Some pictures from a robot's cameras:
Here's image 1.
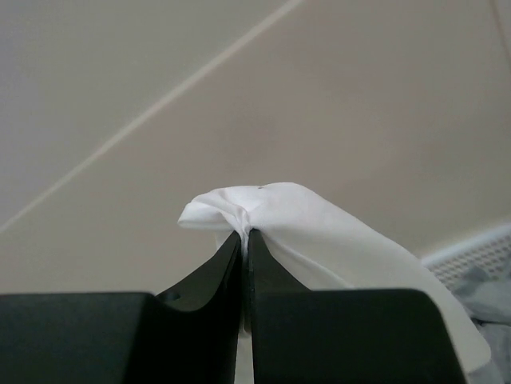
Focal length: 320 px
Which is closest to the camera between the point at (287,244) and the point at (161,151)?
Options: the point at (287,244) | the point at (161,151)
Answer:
the point at (287,244)
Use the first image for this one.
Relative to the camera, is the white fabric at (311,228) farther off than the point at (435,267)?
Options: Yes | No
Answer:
No
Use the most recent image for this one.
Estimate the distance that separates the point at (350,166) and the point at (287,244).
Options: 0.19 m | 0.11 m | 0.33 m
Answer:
0.33 m
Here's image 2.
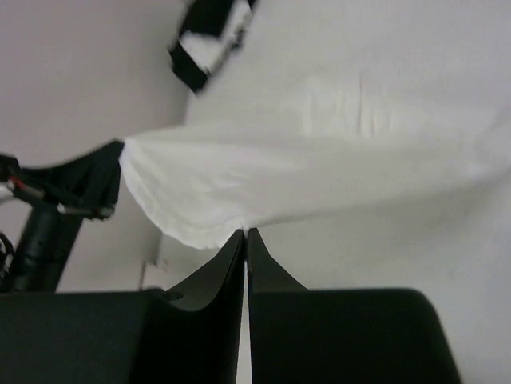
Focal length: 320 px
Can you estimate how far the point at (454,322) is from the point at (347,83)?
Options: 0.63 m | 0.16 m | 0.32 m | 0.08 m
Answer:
0.32 m
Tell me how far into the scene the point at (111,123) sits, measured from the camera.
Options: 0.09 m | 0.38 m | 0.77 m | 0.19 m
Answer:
0.77 m
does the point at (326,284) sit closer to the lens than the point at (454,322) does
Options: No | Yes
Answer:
No
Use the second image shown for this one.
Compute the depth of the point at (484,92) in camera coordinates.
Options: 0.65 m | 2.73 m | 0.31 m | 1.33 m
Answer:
0.31 m
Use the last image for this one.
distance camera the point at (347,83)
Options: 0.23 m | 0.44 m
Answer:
0.44 m
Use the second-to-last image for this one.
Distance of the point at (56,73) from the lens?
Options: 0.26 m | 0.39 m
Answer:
0.39 m
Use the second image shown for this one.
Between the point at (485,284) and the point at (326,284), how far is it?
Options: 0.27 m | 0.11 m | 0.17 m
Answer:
0.17 m
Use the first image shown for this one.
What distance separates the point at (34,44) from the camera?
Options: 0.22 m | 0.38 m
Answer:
0.38 m
